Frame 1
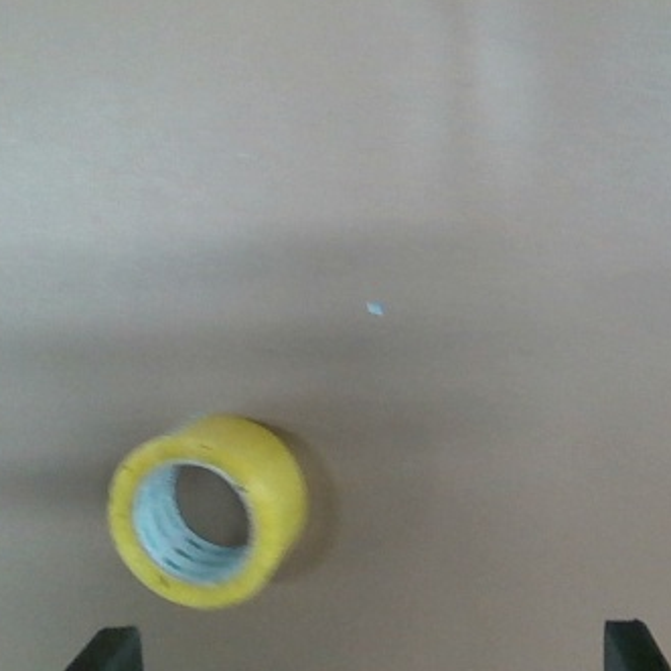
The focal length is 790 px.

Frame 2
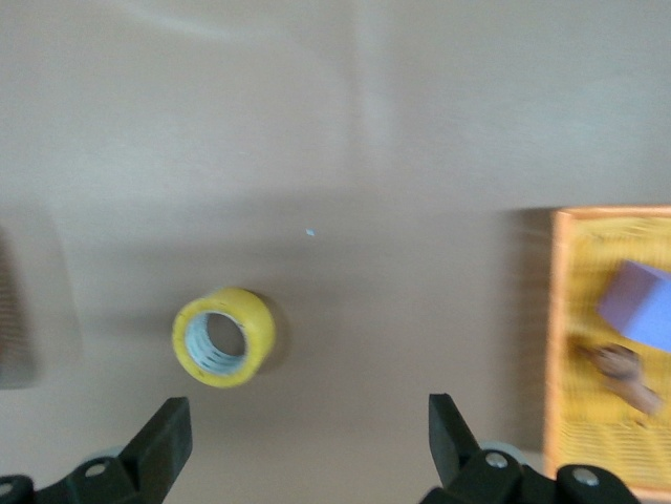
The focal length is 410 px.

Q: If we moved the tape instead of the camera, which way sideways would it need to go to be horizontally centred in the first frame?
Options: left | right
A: right
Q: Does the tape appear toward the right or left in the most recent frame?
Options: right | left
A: left
